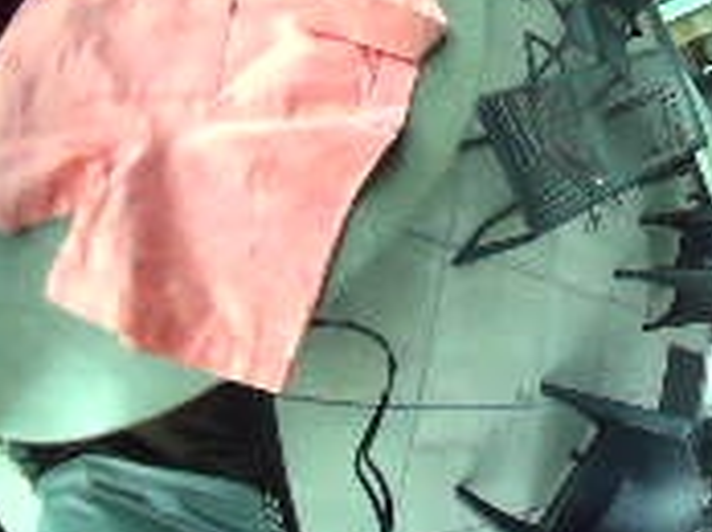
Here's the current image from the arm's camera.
Question: Estimate depth: the surface at (550, 452).
(A) 68.3cm
(B) 133.4cm
(C) 260.4cm
Answer: B

Question: Need depth of the surface at (493, 411) from the camera.
(A) 75.1cm
(B) 120.7cm
(C) 46.7cm
Answer: B

Question: Work out how far the surface at (427, 182) is from the camera's viewpoint.
(A) 14.9cm
(B) 38.0cm
(C) 23.8cm
Answer: C

Question: How much more distant from the viewpoint is the surface at (362, 227) than the surface at (182, 292)?
(A) 1.2cm
(B) 0.6cm
(C) 2.6cm
(D) 5.6cm
Answer: D

